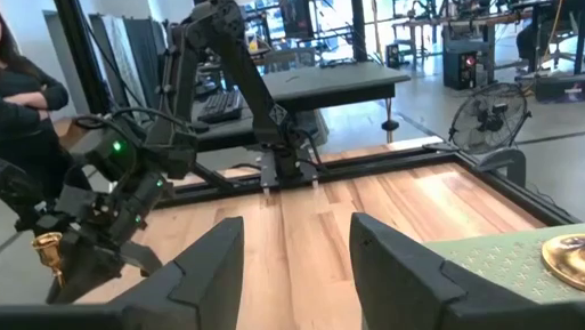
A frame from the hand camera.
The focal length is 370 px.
The range from the camera to the point at (458, 34) is 4712 mm.
The range from the camera to the point at (343, 247) is 575 mm.
The range from the camera to the point at (358, 91) is 1082 mm.
The range from the camera to the point at (136, 56) is 4424 mm.
The range from the camera to the point at (546, 249) is 276 mm.
